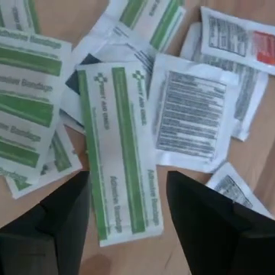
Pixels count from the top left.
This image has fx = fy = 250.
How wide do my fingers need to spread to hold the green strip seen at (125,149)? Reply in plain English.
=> To fit around the green strip seen at (125,149), the fingers should spread 3.4cm.
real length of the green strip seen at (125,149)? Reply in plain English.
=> In the real world, the longest dimension of the green strip seen at (125,149) is about 9.1cm.
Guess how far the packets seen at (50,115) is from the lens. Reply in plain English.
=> The packets seen at (50,115) lies at roughly 11.5cm from the camera.
